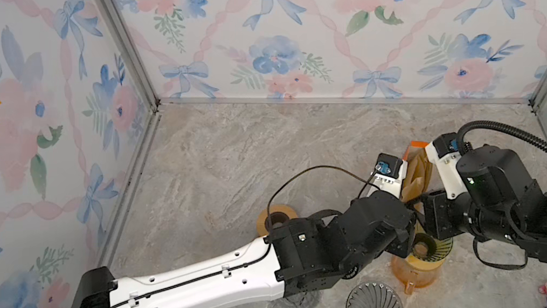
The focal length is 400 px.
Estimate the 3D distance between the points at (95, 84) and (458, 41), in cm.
96.2
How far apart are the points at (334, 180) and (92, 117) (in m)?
0.617
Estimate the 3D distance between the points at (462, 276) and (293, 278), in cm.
58.7
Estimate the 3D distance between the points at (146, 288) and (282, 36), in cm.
82.6
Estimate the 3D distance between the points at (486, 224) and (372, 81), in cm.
78.7
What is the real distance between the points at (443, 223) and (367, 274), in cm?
37.9
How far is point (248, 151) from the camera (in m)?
1.127
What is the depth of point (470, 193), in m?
0.499
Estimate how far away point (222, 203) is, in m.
1.018
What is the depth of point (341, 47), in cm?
114.9
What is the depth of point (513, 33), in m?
1.111
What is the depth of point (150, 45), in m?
1.133
